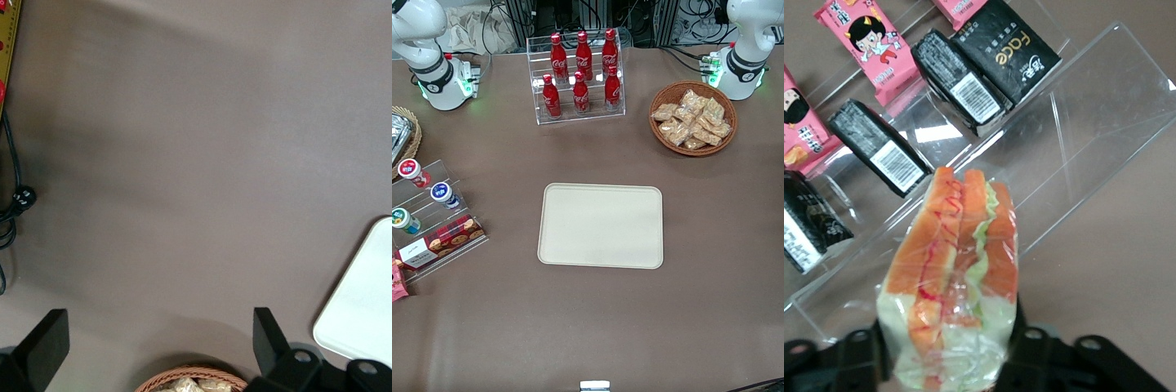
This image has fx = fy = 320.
Is the surface at column 940, row 139 less than 21 cm out from the lens?
Answer:
No.
Range to the sandwich seen at column 957, row 269 (cm)?
Answer:
Around 11.5 cm.
distance from the sandwich seen at column 957, row 269 to the surface at column 940, row 139 (cm)?
Answer:
Around 24.6 cm.
How far back from the lens is the surface at column 891, row 114 (cm)?
Answer:
Around 31.2 cm.
Depth to the surface at column 977, row 193, please. Measure in cm.
Answer:
Around 17.4 cm.
